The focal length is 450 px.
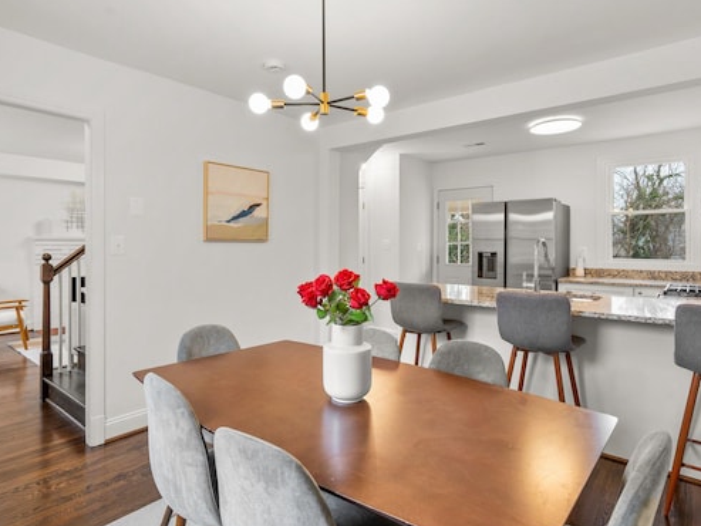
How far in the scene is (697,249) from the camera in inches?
176

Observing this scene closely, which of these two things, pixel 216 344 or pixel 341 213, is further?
pixel 341 213

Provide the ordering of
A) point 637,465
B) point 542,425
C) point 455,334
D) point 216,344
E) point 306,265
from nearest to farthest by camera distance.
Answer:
point 637,465
point 542,425
point 216,344
point 455,334
point 306,265

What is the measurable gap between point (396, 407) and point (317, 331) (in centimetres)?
277

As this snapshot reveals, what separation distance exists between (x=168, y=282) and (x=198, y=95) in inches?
54.2

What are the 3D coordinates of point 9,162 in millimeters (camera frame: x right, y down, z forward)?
(-4414, -1300, 5807)

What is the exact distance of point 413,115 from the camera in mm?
3584

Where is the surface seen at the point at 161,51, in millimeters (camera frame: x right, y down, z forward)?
(-1123, -1255, 2640)

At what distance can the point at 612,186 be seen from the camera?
4909 mm

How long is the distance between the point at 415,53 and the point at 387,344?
5.56 feet

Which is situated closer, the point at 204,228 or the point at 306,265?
the point at 204,228

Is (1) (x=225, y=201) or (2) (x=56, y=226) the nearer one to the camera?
(1) (x=225, y=201)

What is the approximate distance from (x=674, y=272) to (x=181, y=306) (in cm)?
472

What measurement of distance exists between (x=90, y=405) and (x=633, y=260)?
16.9 feet

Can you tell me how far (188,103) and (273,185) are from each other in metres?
0.94

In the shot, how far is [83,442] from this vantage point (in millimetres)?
2815

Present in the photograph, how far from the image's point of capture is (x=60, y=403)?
3304mm

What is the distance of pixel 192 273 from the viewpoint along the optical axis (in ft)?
10.8

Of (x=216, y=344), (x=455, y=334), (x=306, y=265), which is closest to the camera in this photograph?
(x=216, y=344)

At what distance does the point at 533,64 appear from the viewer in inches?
108

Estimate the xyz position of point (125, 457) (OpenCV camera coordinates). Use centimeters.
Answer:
(-131, 113, 266)

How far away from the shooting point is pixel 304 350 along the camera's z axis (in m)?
2.30

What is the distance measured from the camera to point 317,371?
1919mm
